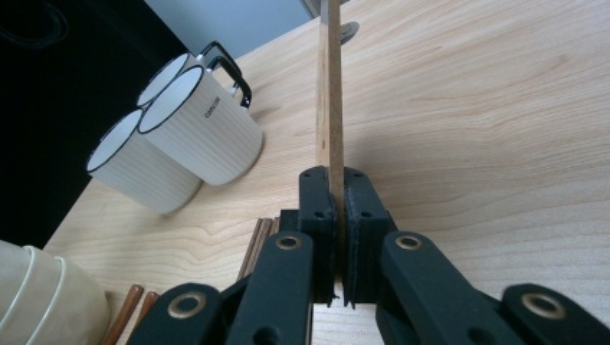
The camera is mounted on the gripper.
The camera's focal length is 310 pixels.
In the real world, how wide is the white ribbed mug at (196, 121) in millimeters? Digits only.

121

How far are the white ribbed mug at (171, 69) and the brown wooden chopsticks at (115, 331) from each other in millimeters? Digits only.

293

